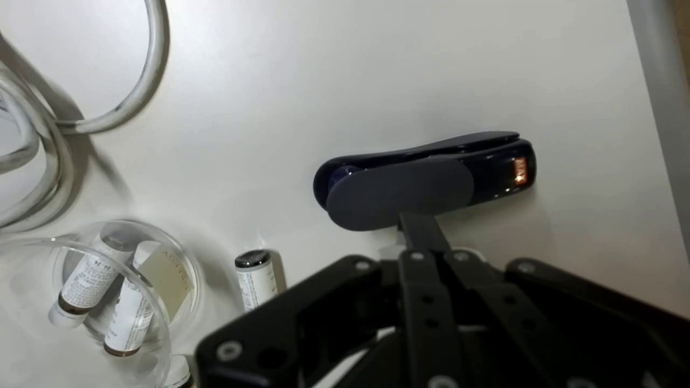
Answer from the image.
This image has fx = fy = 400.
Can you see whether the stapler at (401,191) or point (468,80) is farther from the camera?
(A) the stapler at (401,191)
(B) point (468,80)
B
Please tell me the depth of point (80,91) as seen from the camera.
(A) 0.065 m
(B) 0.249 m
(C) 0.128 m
B
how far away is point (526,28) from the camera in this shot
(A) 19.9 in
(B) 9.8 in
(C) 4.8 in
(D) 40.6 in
B
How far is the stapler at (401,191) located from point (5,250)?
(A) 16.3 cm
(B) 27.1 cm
B
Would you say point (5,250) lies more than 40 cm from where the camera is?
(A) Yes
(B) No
B
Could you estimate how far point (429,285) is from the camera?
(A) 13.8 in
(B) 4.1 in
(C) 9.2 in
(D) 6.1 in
B
